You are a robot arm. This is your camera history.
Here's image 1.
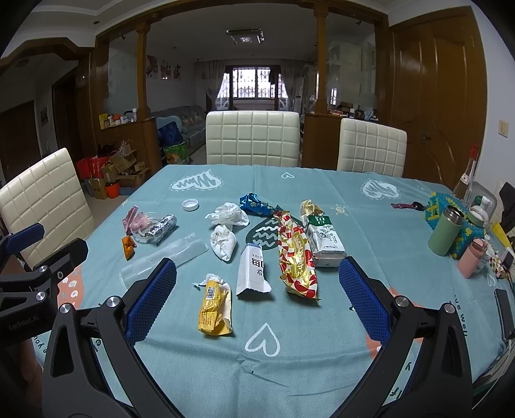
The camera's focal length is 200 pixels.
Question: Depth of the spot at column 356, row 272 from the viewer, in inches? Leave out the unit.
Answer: 3.5

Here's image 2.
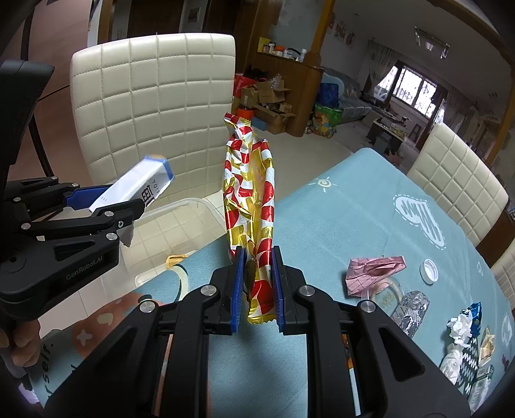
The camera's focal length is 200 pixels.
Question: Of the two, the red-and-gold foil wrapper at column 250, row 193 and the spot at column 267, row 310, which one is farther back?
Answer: red-and-gold foil wrapper at column 250, row 193

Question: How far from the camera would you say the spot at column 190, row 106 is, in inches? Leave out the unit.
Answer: 16.0

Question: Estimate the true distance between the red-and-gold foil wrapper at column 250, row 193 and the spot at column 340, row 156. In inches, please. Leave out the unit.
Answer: 87.9

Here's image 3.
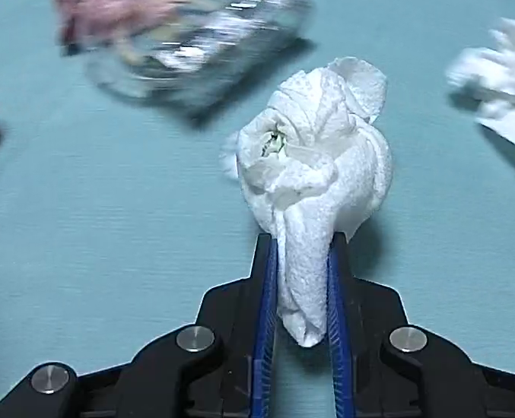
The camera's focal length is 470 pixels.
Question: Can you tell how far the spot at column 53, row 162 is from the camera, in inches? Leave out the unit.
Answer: 7.0

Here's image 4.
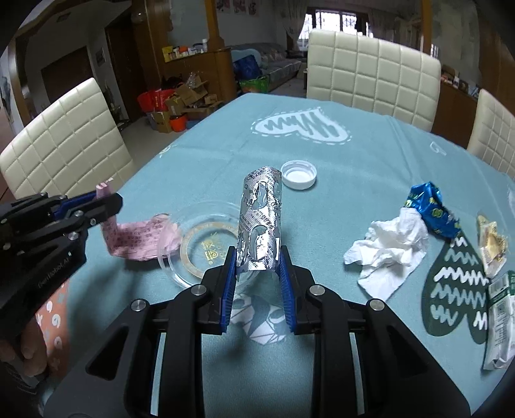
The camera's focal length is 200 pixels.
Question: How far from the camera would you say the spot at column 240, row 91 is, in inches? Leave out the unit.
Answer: 87.0

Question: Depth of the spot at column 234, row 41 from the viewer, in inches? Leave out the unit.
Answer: 108.2

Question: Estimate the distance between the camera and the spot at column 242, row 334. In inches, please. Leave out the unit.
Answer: 4.7

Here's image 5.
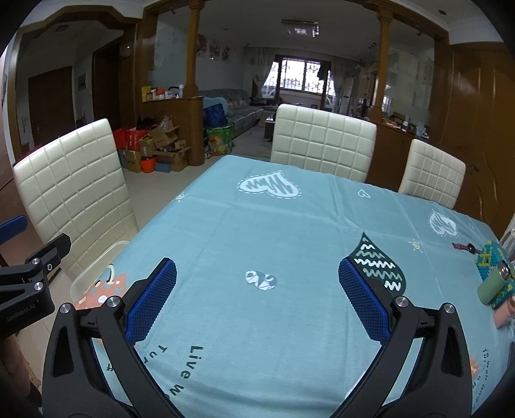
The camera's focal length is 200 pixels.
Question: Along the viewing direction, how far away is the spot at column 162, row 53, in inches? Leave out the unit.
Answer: 71.2

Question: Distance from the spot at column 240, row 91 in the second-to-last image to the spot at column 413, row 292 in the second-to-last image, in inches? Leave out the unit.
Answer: 102.6

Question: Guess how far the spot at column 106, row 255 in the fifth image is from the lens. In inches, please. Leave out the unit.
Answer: 18.0

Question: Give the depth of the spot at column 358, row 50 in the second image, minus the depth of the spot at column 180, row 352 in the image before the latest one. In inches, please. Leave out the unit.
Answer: 127.3

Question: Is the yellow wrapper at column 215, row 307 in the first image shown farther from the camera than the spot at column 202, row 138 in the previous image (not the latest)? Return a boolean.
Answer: false

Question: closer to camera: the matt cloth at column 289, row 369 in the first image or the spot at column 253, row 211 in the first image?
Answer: matt cloth at column 289, row 369 in the first image

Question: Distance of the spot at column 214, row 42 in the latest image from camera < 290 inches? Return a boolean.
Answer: true

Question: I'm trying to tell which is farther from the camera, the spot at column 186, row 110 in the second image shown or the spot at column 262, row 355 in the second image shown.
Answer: spot at column 186, row 110 in the second image shown

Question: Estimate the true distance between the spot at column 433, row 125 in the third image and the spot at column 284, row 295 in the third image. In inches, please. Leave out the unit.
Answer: 4.1

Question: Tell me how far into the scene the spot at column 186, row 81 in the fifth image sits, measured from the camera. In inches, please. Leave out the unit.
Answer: 73.5

